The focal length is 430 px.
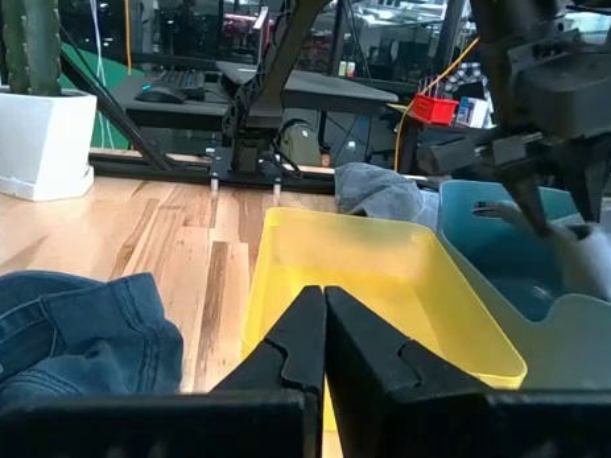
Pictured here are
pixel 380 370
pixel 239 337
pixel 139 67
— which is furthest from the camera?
pixel 139 67

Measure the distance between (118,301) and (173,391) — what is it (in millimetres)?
74

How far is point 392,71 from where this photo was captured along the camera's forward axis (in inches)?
137.33

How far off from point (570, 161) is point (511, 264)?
20.2 cm

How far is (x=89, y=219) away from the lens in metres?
0.545

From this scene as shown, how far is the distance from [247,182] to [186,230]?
0.672 ft

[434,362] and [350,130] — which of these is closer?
[434,362]

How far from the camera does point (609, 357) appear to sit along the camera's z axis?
0.843 feet

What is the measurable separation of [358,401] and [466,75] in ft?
9.102

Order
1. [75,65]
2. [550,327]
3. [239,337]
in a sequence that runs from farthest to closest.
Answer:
[75,65], [239,337], [550,327]

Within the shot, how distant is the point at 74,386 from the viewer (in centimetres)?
26.4

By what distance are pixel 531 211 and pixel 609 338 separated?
0.392 feet

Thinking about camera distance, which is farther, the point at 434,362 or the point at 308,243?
the point at 308,243

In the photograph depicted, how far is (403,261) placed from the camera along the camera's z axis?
19.80 inches

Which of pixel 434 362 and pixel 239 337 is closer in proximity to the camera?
pixel 434 362

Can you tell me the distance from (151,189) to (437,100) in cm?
201.4

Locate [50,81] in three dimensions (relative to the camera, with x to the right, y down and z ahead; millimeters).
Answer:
(-348, -202, 562)

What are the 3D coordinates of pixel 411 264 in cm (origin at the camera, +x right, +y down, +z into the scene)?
(12.1, 4.1, 50.0)

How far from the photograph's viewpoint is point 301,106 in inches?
44.83

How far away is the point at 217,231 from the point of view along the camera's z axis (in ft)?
1.858

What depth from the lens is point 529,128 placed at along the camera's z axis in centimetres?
31.3

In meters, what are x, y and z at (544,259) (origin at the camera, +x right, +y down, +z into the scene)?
(0.273, 0.035, 0.499)

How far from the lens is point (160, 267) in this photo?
1.517ft
